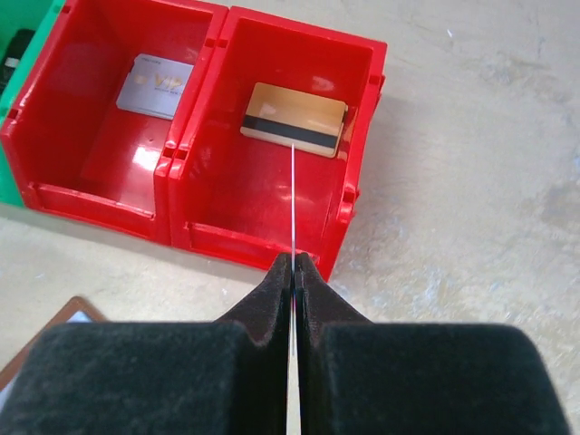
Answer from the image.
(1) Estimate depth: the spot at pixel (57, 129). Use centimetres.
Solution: 27.2 cm
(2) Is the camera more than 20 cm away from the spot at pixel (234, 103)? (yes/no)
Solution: yes
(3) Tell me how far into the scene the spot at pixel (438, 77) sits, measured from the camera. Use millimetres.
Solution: 338 mm
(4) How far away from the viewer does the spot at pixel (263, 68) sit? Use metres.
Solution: 0.308 m
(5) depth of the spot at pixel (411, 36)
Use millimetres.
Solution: 349 mm
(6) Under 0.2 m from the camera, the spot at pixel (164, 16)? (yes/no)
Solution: no
